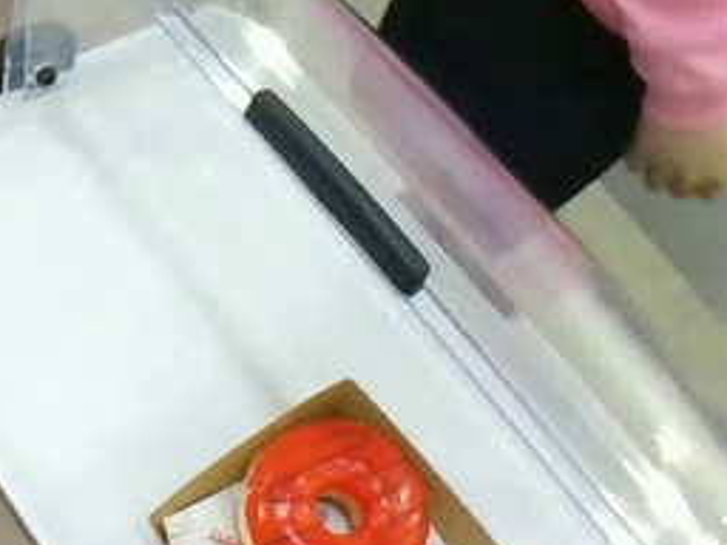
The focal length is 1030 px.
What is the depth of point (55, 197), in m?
0.563
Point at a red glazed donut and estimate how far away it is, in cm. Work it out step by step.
Position in the image: (347, 466)
Edges: (245, 516), (427, 516)
Size in pixels = 427 - 245 = 182 px
Real size ≈ 8.7 cm
Distance = focal length * real size / size in pixels = 1030 * 8.7 / 182 = 49.2 cm
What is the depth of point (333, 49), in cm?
41.1
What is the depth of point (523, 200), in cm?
40.0
